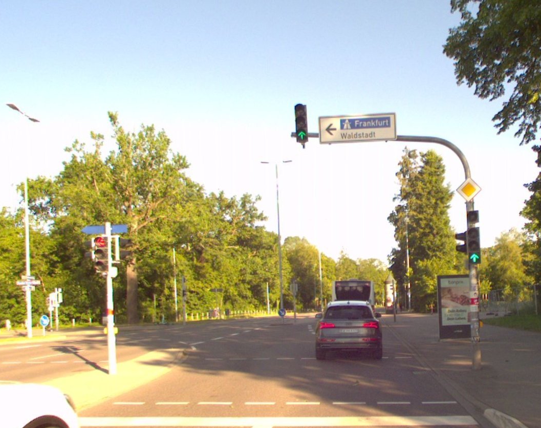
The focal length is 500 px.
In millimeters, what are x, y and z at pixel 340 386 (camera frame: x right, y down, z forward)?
(1337, 3218, 9032)

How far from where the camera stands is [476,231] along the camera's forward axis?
1041cm

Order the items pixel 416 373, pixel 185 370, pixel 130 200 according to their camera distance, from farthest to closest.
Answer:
pixel 130 200, pixel 185 370, pixel 416 373

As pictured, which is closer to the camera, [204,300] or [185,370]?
[185,370]

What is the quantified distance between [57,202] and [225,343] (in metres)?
44.7

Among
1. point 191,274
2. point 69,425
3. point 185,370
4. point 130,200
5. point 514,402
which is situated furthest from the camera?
point 191,274

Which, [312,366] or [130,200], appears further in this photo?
[130,200]

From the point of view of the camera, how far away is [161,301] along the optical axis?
64.6 metres

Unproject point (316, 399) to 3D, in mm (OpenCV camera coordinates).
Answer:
(758, 2999, 7821)

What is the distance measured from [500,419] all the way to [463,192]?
643cm

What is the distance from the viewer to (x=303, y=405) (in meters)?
7.35

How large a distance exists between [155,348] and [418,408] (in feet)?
44.1

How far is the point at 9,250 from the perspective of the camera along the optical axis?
60.3 metres

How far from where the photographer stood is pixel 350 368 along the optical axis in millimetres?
11327

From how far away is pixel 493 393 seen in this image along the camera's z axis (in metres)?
7.32

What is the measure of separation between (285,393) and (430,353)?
7007mm

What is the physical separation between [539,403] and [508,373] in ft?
11.1

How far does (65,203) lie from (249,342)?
45.2 m

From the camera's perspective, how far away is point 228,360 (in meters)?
14.0

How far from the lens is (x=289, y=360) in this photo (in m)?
13.5

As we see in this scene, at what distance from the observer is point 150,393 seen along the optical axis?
882 centimetres

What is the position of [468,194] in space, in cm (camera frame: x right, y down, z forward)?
(447, -46, 1085)
